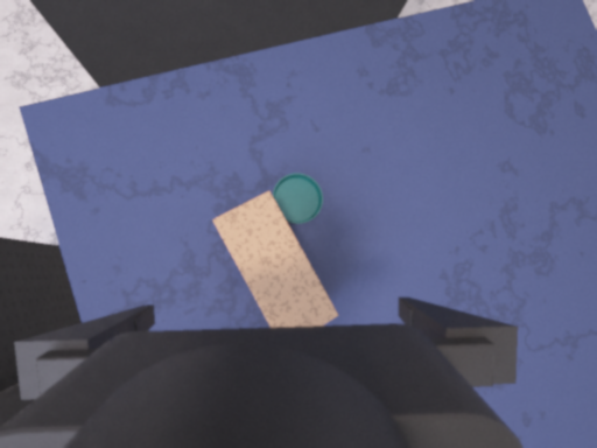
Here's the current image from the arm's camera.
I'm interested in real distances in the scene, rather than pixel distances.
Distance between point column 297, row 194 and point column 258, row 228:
9.9 centimeters
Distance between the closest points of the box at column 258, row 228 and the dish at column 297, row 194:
0.6 centimeters
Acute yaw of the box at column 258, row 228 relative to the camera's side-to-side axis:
61 deg
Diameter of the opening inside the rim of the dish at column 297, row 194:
5.4 centimeters
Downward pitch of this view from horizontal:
78 deg
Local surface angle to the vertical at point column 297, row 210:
90 deg
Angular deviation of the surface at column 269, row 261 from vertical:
90 deg
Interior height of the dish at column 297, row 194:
0.9 centimeters
